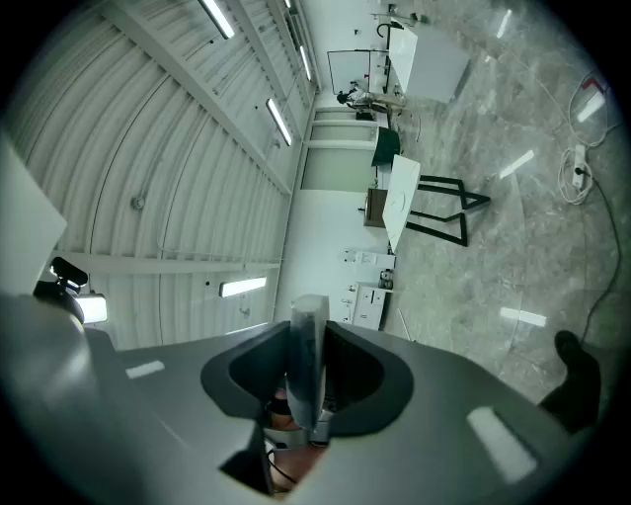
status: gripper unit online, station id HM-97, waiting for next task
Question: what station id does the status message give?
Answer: the station id is HM-97.

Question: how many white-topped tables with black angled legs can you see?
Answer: there's one white-topped table with black angled legs.

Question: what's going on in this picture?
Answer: it's a sideways fisheye view of a big indoor room with a shiny grey floor, white furniture, a ribbed pale ceiling and part of a gripper up close.

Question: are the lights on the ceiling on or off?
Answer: the ceiling lights are on.

Question: whats closer to the camera the white-topped table located at (402, 197) or the surface at (379, 279)
Answer: The white-topped table located at (402, 197).

